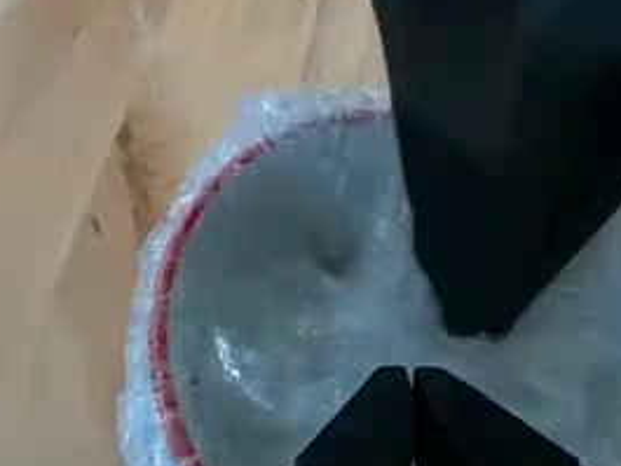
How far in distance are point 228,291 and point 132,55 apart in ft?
0.555

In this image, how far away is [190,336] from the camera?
0.420 feet

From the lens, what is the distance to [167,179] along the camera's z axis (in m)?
0.253

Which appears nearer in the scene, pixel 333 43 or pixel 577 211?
pixel 577 211

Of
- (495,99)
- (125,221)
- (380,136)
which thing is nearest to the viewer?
(495,99)

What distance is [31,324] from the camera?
0.717ft

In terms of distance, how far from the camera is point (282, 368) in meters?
0.129

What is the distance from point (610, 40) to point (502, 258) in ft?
0.129

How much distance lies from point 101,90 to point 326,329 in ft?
0.545

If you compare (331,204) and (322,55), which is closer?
(331,204)

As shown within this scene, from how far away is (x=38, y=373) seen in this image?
21.2cm

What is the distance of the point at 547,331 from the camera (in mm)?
130

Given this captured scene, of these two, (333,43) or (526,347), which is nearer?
(526,347)

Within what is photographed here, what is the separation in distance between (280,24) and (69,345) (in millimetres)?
151

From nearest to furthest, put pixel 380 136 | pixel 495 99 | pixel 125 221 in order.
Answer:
1. pixel 495 99
2. pixel 380 136
3. pixel 125 221

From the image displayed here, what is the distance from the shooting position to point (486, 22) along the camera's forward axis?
0.093 m

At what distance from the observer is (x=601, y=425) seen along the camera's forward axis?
12.1 centimetres

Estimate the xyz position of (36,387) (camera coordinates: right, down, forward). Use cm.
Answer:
(-7.5, 4.3, 20.9)

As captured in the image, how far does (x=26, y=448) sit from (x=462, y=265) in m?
0.137

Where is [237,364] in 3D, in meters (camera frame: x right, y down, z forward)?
(-0.012, 0.022, 0.129)

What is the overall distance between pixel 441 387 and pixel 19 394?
150 mm

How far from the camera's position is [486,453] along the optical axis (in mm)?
75

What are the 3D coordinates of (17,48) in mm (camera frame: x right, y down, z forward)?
(-100, -63, 267)
